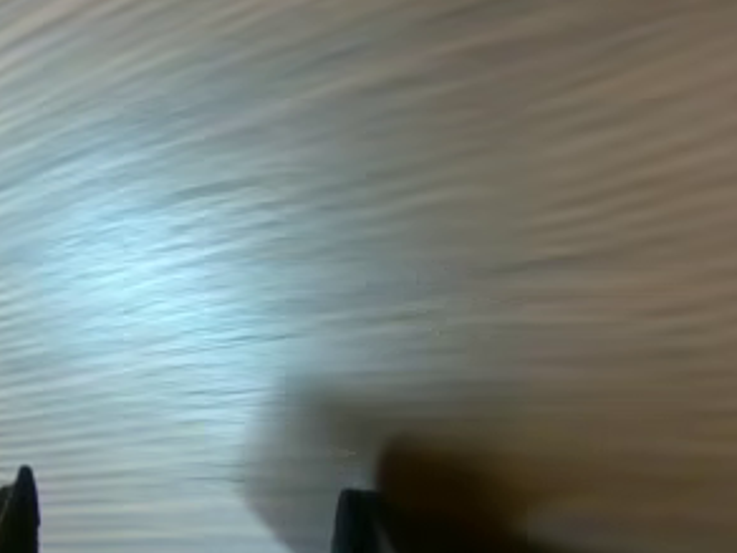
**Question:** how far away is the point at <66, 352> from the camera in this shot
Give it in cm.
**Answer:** Roughly 12.0 centimetres.

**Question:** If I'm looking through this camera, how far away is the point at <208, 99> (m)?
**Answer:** Looks like 0.106 metres.

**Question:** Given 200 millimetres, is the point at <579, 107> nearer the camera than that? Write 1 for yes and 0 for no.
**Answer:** 1

